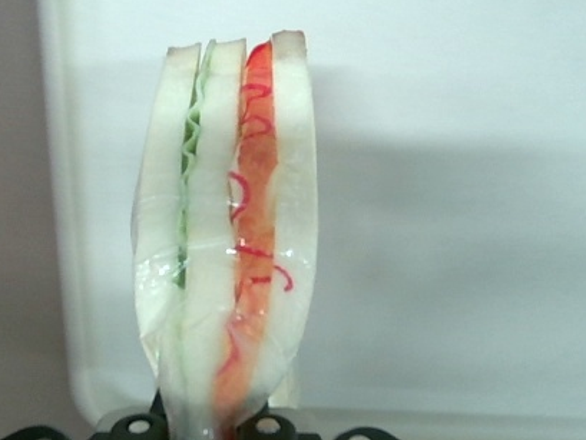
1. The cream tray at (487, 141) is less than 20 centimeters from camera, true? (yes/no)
no
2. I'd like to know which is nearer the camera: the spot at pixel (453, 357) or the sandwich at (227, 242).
I'd say the sandwich at (227, 242).
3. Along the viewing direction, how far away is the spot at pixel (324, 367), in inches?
Looks like 11.2 inches.
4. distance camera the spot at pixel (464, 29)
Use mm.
234 millimeters from the camera.
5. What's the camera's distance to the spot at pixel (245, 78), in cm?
The spot at pixel (245, 78) sits about 17.3 centimeters away.
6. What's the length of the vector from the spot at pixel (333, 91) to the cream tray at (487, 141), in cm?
I'd say 7.2 centimeters.
